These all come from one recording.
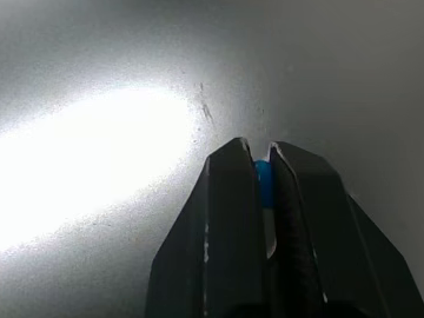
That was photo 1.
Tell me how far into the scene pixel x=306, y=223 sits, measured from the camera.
Roughly 7.0 centimeters from the viewpoint.

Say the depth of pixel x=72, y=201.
Looks like 10.7 centimeters.

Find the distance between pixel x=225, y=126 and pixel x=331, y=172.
They're about 4.0 centimeters apart.

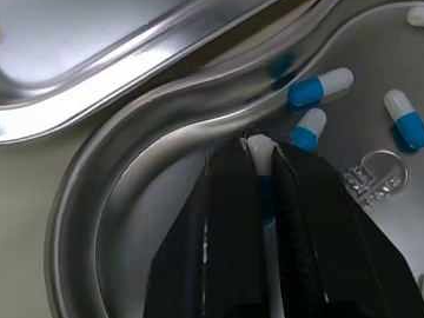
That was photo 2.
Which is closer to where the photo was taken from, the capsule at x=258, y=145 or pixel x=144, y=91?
The capsule at x=258, y=145.

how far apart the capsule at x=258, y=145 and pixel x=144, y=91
Approximately 5.3 centimeters.

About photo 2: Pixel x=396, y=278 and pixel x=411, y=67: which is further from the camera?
Farther: pixel x=411, y=67

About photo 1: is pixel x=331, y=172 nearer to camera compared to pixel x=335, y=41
Yes

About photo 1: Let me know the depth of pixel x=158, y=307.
6.2 centimeters from the camera.

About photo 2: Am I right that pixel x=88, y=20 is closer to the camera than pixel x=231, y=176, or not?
No

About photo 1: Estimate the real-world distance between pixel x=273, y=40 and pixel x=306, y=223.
About 6.7 centimeters apart.

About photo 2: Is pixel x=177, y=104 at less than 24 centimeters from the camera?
Yes

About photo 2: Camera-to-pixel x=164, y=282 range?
Close to 6.8 centimeters.

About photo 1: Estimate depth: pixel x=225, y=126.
I'd say 11.4 centimeters.

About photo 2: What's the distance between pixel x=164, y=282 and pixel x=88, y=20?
About 13.6 centimeters apart.

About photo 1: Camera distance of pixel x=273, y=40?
Looks like 12.2 centimeters.

